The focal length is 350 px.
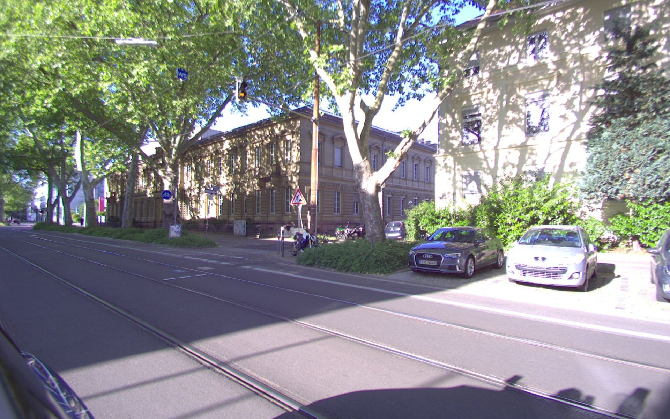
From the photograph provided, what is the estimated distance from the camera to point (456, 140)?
844 inches

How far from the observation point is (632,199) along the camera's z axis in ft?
44.8

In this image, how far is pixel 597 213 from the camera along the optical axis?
1669 centimetres

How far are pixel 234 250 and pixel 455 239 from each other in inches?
480

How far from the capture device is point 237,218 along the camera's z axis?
3659 centimetres

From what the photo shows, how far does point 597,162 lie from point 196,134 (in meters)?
22.8

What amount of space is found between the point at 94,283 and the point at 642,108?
19.2 metres

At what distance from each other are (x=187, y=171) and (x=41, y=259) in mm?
33177

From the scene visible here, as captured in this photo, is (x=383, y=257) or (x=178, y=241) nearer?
(x=383, y=257)

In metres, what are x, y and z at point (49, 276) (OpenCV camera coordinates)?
(-7.46, 1.76, 9.25)

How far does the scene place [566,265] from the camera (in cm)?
770

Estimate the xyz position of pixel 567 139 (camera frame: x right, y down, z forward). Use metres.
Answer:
(11.94, -3.38, 17.49)

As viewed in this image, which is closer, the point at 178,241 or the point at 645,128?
the point at 645,128

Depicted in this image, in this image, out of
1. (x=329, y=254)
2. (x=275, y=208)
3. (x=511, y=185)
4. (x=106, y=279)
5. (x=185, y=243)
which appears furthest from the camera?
(x=275, y=208)

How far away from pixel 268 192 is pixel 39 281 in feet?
81.1

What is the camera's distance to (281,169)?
103ft

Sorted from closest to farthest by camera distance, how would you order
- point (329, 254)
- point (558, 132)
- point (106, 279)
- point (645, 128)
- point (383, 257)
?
point (106, 279), point (383, 257), point (329, 254), point (645, 128), point (558, 132)

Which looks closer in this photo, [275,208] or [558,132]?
[558,132]

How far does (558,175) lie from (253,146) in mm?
25616

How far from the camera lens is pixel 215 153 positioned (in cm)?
3957

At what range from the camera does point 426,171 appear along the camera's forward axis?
44935 mm

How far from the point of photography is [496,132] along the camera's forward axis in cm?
1995

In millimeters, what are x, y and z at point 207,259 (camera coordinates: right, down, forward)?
(-4733, 1944, 13520)
